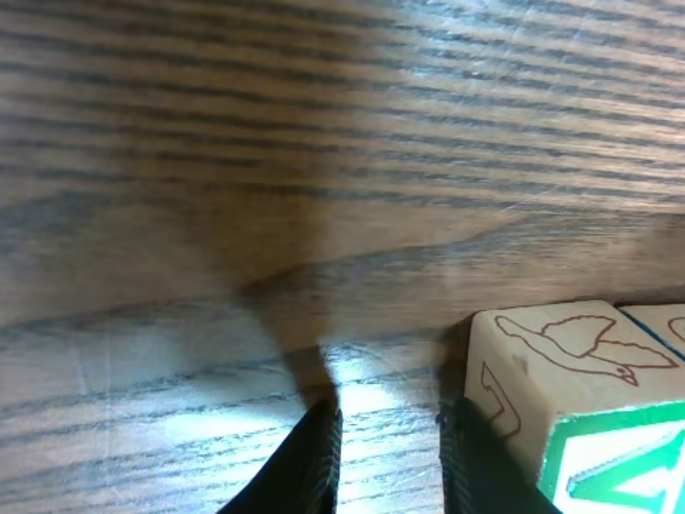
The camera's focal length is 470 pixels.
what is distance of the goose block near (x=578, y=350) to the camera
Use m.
0.075m.
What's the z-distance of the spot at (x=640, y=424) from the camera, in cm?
6.4cm.
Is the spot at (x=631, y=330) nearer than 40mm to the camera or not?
No.
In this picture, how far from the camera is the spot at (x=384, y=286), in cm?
8.3cm.
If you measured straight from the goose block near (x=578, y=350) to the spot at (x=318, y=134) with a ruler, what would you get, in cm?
5.6cm.
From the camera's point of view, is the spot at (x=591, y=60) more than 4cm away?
Yes.
